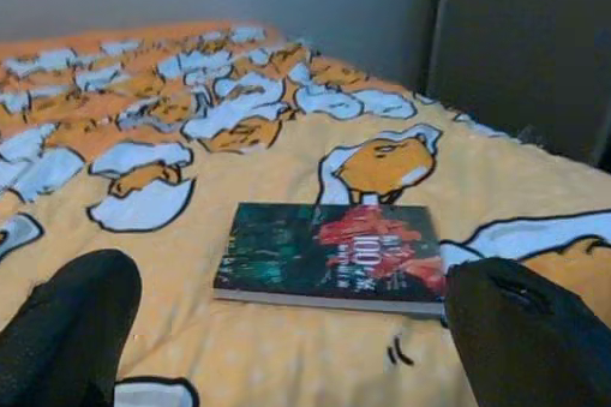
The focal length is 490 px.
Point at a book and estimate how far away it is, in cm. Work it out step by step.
Pixel: (366, 257)
Edges: (227, 245), (440, 262)
Apparent size = √((440 − 227)² + (262 − 245)²) = 214 px
Real size ≈ 19.7 cm
Depth = focal length × real size / apparent size = 490 × 19.7 / 214 = 45.1 cm
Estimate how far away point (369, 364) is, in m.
0.389
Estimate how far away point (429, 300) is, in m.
0.405
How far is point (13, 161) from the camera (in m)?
0.713
